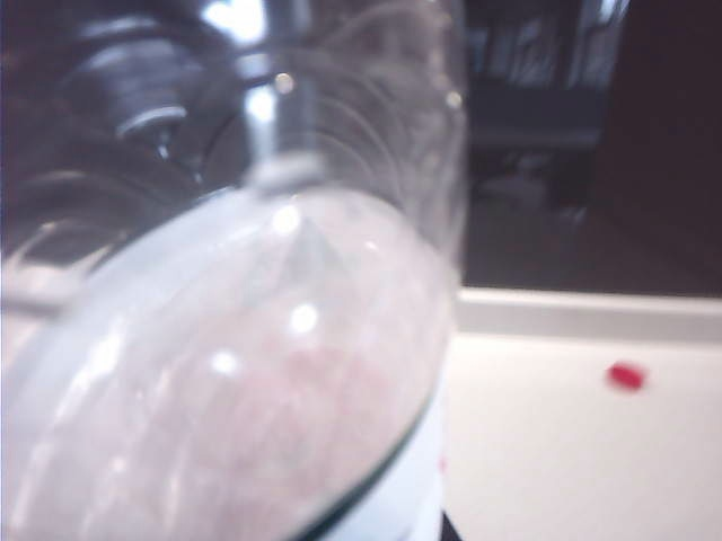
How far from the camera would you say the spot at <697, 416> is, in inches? 18.4 in
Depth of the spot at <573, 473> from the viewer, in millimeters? 385 mm
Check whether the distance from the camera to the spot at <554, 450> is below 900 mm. yes
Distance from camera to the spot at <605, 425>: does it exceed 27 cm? yes
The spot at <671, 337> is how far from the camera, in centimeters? 57.3 cm
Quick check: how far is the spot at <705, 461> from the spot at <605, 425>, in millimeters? 76 mm
